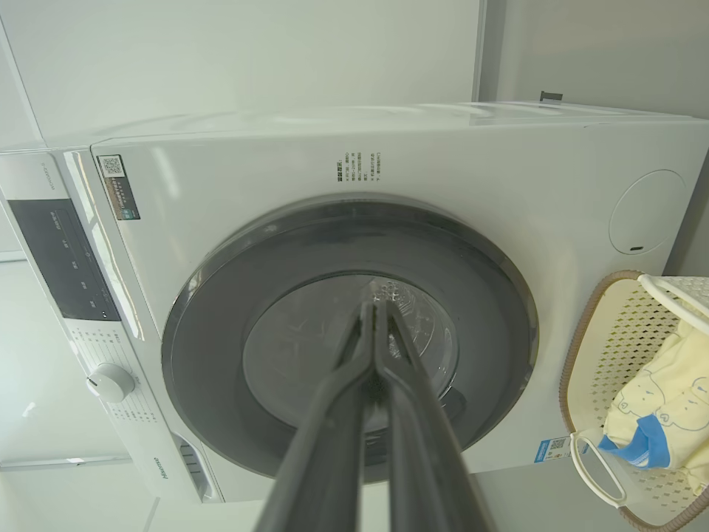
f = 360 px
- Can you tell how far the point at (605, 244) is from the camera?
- Roughly 42.8 cm from the viewpoint.
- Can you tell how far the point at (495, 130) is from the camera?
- Roughly 35.9 cm from the viewpoint.
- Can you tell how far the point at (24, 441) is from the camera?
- Roughly 130.3 cm from the viewpoint.
